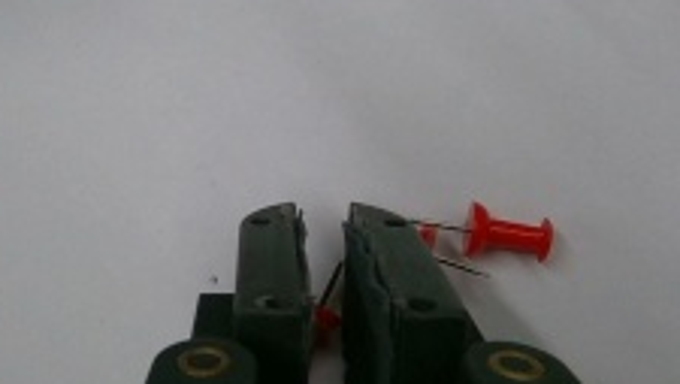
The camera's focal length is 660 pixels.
What's the distance to the spot at (530, 201) from the camera position? I need it in cm. Number only. -> 11.9
What's the distance to the spot at (460, 40) from the camera position? I need it in cm. Number only. -> 13.3
What's the distance to the spot at (219, 182) from the camera position? I need it in cm. Number only. -> 12.6
What's the distance to the spot at (143, 125) from the camera position? I need it in cm. Number only. -> 13.3
What's the distance to the spot at (476, 107) from the camera position? I need it in cm. Number only. -> 12.7
What's the distance to the spot at (569, 195) from the camera position? I need it in cm. Number only. -> 11.9
How far away from the viewer does the spot at (584, 225) sit? I need it in cm. Number only. -> 11.7
